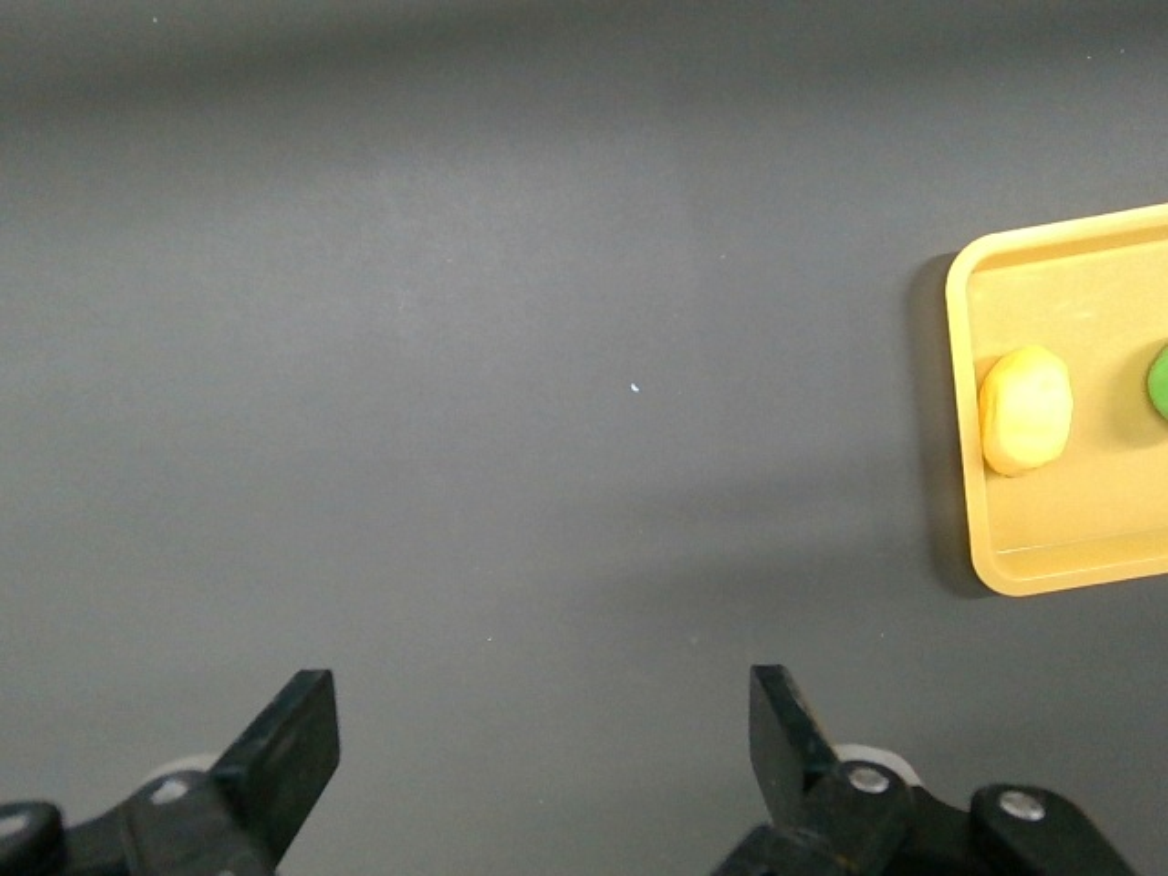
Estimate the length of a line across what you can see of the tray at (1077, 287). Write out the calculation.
Actual size ≈ 26.0 cm
Edges: (1057, 223), (1057, 588)
Apparent size = 588 − 223 = 365 px
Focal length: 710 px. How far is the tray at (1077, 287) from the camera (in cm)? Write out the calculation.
Distance from the camera = focal length × actual size ÷ apparent size = 710 × 26.0 ÷ 365 = 50.6 cm
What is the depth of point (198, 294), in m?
0.520
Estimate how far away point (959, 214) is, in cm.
50.9
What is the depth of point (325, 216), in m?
0.513
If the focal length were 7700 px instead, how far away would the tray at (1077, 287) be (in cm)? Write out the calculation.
Distance from the camera = focal length × actual size ÷ apparent size = 7700 × 26.0 ÷ 365 = 548.5 cm
